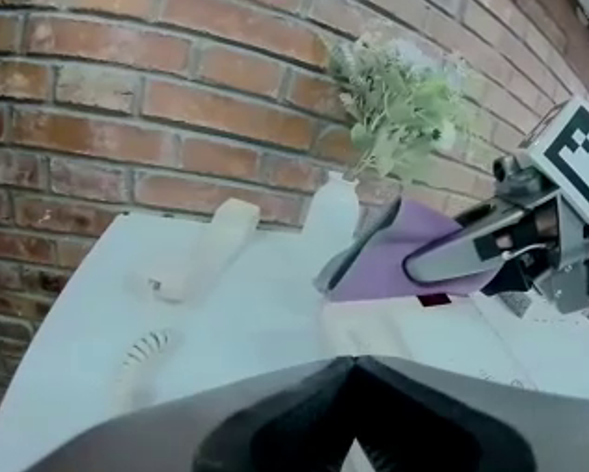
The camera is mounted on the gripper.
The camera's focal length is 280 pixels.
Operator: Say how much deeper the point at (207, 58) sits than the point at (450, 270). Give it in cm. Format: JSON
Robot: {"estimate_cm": 12.6}
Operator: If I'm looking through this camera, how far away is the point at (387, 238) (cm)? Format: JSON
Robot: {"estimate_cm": 21.5}
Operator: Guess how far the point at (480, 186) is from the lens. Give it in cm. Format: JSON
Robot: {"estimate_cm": 51.5}
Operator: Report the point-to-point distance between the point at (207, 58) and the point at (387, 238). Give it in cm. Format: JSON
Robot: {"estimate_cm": 31.1}
